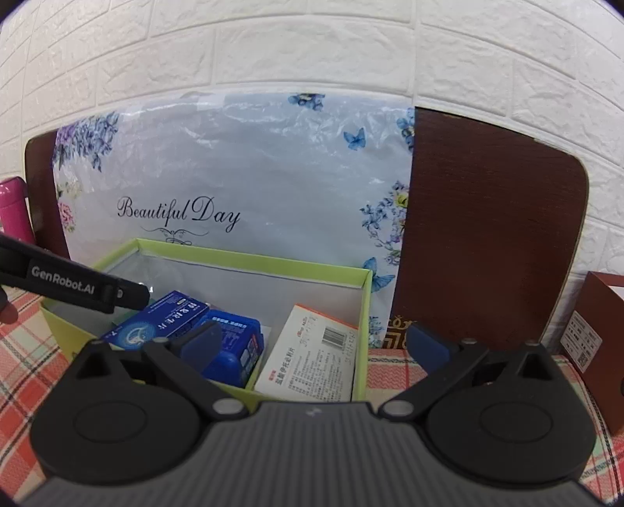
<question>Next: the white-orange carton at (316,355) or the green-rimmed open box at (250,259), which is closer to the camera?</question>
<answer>the white-orange carton</answer>
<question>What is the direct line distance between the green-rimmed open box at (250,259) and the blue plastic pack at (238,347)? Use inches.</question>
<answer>3.8 in</answer>
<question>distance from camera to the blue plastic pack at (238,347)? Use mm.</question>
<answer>209 mm</answer>
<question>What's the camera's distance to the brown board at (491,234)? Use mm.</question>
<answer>235 mm</answer>
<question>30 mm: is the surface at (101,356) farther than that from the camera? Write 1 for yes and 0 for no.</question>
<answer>1</answer>
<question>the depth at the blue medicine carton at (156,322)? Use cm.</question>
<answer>24.4 cm</answer>
